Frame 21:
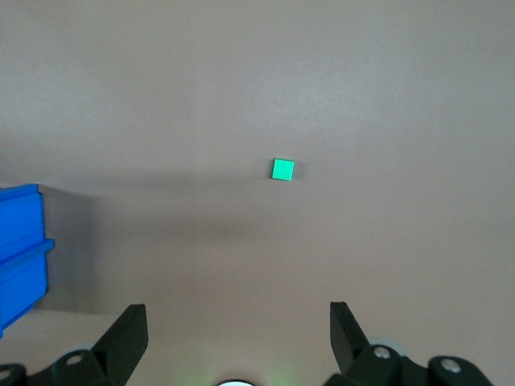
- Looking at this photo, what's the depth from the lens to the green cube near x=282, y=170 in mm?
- About 576 mm
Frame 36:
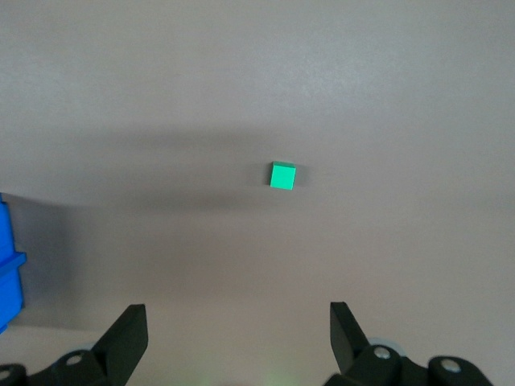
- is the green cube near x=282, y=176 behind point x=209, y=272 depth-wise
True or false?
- False
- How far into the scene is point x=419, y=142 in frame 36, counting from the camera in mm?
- About 503 mm
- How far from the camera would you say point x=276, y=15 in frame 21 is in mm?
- About 555 mm
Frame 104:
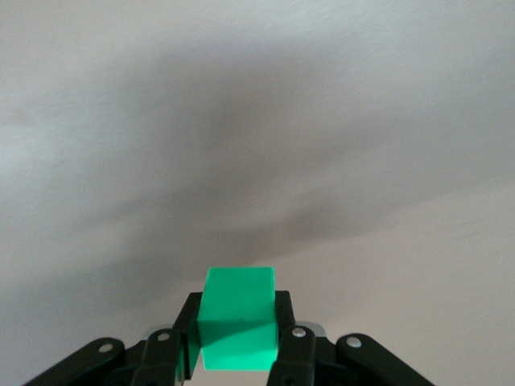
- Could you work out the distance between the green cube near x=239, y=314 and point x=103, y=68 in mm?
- About 160 mm
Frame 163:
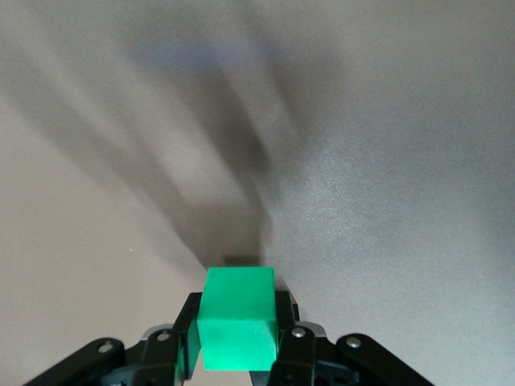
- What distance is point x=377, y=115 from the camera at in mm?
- About 140 mm
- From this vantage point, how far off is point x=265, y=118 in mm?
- About 140 mm
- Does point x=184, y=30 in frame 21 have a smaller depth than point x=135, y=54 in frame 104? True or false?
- False
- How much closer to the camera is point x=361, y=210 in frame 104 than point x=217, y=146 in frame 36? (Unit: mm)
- 296 mm
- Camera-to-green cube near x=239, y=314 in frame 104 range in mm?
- About 139 mm
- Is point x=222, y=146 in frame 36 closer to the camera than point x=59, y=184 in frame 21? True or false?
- True
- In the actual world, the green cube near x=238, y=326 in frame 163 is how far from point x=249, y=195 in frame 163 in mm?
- About 63 mm
